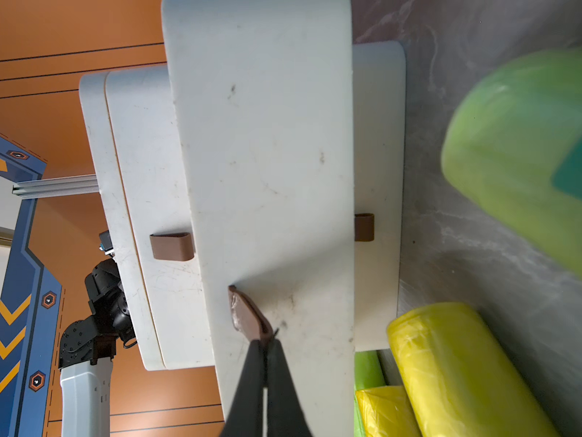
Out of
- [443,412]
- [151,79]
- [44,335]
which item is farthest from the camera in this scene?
[44,335]

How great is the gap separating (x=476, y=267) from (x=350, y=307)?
84 mm

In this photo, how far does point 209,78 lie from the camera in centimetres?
8.2

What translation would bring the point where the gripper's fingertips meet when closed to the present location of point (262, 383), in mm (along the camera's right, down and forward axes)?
(1, -4, -23)

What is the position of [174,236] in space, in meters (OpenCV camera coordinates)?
(-0.097, 0.014, 0.194)

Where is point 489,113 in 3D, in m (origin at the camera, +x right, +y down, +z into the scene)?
(0.061, -0.030, 0.082)

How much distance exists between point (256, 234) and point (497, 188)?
77 mm

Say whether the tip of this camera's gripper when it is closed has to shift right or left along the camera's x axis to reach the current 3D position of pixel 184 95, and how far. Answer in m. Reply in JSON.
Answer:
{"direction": "left", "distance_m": 0.028}

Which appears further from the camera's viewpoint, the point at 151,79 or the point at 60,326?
the point at 60,326

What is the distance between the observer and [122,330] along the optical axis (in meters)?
0.418

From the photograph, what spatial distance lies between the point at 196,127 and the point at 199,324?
0.195 metres

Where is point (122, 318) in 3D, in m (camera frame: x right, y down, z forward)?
(-0.309, 0.169, 0.417)

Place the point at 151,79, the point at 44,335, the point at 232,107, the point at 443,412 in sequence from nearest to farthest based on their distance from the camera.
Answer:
1. the point at 232,107
2. the point at 443,412
3. the point at 151,79
4. the point at 44,335

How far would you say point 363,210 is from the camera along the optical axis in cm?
21.7

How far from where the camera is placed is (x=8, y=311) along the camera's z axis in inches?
25.15

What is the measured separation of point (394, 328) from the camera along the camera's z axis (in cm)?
15.1

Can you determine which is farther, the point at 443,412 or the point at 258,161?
the point at 443,412

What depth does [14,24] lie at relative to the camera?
1.080 feet

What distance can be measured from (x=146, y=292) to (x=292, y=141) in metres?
0.202

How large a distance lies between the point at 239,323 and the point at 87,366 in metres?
0.457

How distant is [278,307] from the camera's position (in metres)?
0.109

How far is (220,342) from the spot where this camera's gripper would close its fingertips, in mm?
28

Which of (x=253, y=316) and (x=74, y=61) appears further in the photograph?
(x=74, y=61)

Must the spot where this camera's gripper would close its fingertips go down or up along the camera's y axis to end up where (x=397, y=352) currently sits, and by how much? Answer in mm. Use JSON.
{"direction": "down", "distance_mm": 22}

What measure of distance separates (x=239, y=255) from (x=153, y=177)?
13.4cm

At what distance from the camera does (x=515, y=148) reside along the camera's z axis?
0.073m

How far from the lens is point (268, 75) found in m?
0.085
